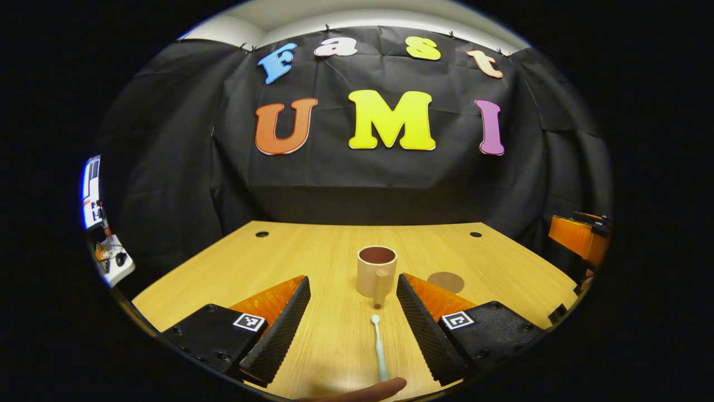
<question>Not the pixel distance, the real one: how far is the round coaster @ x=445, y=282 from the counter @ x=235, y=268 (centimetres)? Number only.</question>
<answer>50.4</answer>
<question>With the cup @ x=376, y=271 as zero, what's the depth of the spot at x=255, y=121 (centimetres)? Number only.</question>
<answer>35.4</answer>
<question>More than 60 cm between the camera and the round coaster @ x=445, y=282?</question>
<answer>no</answer>
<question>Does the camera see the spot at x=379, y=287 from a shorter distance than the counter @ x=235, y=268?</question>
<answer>yes</answer>
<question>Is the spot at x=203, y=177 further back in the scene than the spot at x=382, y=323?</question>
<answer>yes</answer>
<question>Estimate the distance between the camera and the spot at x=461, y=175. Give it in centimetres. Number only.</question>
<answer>62.0</answer>
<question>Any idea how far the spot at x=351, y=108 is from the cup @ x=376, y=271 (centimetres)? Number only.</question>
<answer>65.8</answer>
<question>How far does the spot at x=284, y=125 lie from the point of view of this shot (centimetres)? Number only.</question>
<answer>63.2</answer>
